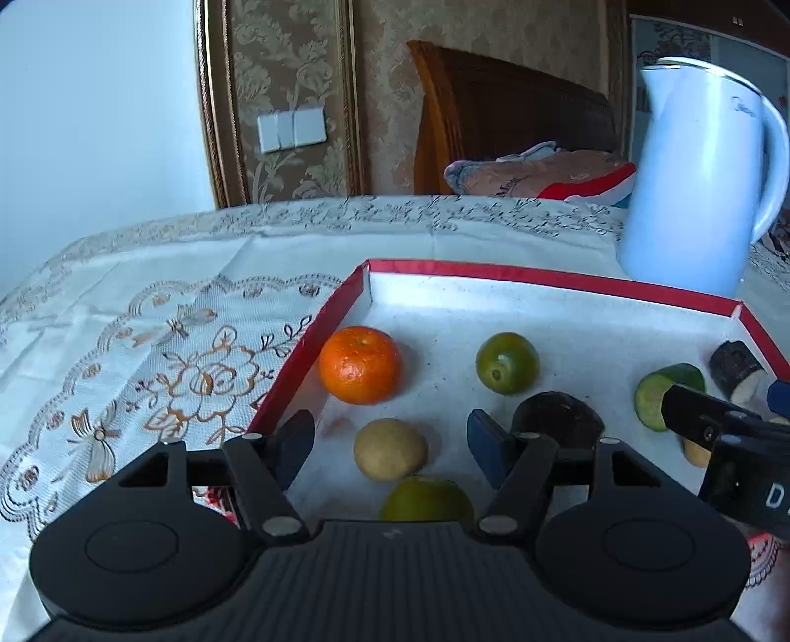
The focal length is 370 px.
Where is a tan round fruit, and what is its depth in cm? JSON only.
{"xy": [389, 450], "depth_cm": 14.2}
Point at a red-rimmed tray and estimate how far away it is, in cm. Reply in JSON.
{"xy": [543, 276], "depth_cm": 23.5}
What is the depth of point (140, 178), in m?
0.641
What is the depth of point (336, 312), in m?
0.216
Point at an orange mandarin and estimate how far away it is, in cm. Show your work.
Position in the image: (360, 364)
Endpoints: (318, 363), (401, 367)
Size in pixels = sqrt((401 - 318)^2 + (367 - 363)^2) = 83 px
Real size: about 4.1 cm
Distance from the camera = focal length * real size / size in pixels = 370 * 4.1 / 83 = 18.3 cm
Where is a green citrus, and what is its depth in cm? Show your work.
Position in the image: (507, 363)
Endpoints: (500, 333), (514, 394)
Size in pixels = sqrt((514 - 500)^2 + (394 - 333)^2) = 63 px
Real size: about 3.2 cm
Distance from the camera = focal length * real size / size in pixels = 370 * 3.2 / 63 = 18.8 cm
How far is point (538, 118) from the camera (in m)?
1.261
